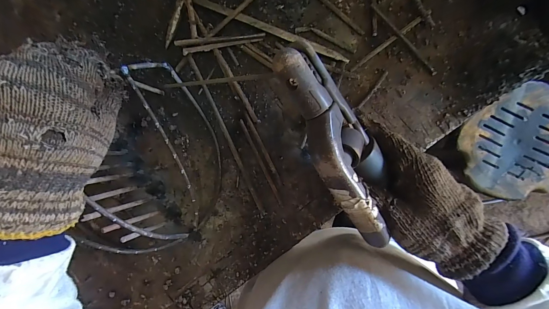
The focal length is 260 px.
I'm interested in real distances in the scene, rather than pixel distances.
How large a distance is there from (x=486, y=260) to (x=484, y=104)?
0.556 ft

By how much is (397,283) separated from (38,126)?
1.005 ft

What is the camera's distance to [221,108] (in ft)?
1.090

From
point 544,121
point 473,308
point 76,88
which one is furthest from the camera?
point 544,121

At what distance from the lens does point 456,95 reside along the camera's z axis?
0.965 ft

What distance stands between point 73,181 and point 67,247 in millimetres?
56

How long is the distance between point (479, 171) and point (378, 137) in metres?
0.674

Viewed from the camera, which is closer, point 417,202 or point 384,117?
point 417,202

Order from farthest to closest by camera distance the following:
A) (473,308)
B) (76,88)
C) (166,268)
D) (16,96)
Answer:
(166,268) → (473,308) → (76,88) → (16,96)

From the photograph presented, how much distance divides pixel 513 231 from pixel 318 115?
0.673 ft

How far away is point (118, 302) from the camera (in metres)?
0.355

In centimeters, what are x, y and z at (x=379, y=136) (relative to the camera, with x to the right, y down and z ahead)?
(9.8, -1.7, 24.3)

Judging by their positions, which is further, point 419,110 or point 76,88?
point 419,110

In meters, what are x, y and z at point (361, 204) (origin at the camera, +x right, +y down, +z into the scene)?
(0.070, 0.040, 0.209)

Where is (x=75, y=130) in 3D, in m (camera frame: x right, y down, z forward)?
(-0.146, -0.018, 0.191)

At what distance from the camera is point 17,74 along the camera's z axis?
16.9cm

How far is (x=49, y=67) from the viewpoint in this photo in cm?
18.1

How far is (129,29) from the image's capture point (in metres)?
0.340

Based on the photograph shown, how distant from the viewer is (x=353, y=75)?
0.291 m

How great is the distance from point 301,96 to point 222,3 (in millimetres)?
212

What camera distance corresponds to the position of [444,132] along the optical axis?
296 millimetres

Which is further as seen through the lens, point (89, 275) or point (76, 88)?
point (89, 275)

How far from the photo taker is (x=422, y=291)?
22.4 centimetres
